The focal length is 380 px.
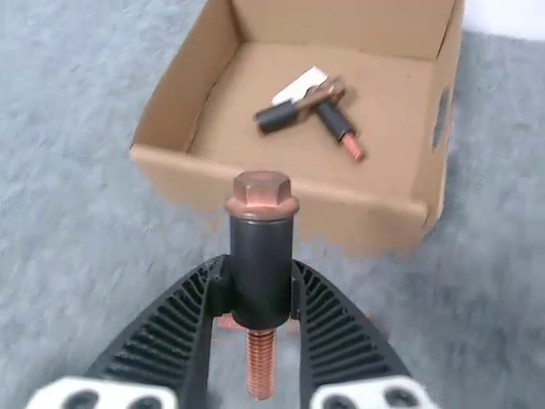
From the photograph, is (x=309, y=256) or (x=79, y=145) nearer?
(x=309, y=256)

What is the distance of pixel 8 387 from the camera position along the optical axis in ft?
0.818

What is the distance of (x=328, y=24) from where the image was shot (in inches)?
13.02

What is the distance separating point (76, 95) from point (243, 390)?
30.3 centimetres

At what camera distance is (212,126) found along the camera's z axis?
1.067 feet

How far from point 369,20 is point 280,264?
273 millimetres

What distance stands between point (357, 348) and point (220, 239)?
0.664 feet

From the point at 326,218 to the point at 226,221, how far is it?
0.084 metres

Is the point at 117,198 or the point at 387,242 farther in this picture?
the point at 117,198

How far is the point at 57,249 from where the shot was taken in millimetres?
291

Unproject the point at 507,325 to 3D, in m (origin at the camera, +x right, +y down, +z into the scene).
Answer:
(0.139, 0.074, 0.236)

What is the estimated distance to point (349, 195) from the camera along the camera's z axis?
0.687ft

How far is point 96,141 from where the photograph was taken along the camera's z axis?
33.4 centimetres

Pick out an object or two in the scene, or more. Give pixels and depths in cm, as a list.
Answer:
- white slip [298, 85]: 33.5 cm
- cardboard box [328, 211]: 22.9 cm

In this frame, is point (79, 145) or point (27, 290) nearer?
point (27, 290)

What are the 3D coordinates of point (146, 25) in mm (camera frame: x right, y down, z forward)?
(-138, -185, 397)

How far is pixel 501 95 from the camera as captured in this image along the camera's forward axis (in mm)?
313

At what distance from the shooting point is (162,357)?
3.31 inches
